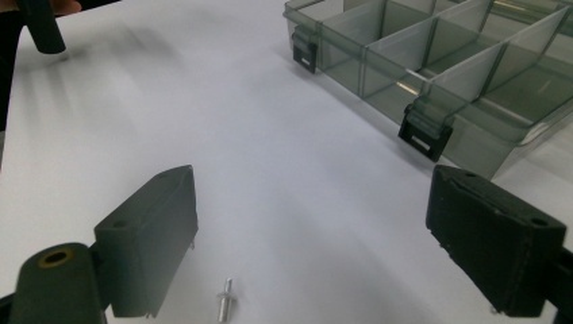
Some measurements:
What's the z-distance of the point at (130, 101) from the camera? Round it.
around 0.25m
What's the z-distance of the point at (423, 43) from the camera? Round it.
around 0.21m
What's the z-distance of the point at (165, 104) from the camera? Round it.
around 0.24m
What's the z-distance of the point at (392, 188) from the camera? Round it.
around 0.16m
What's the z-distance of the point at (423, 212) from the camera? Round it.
around 0.15m
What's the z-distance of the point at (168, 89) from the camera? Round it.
around 0.25m
